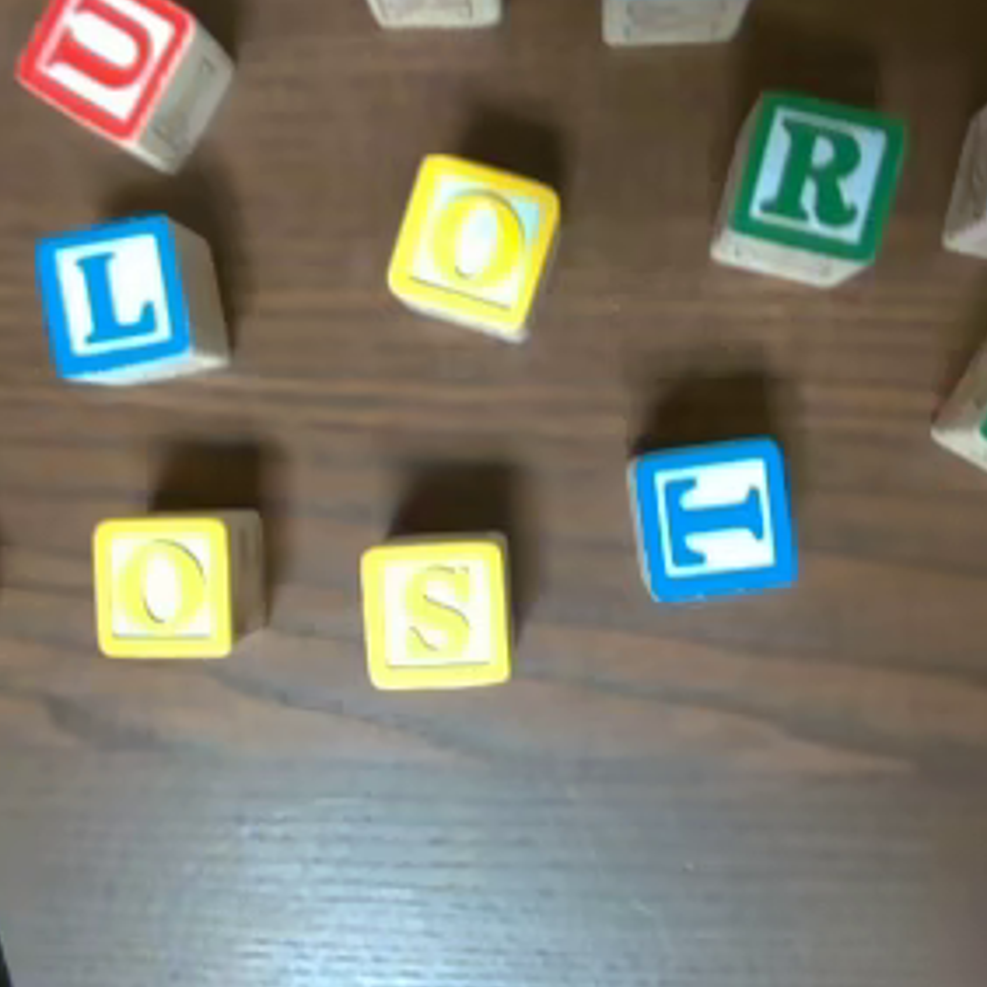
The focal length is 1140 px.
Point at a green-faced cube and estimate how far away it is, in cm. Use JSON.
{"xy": [820, 152], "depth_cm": 22.7}
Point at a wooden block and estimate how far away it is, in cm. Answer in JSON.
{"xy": [127, 68], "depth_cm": 23.7}
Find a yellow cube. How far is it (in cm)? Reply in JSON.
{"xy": [477, 232], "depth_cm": 23.4}
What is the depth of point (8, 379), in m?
0.275
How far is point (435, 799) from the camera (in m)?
0.276
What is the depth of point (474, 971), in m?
0.279
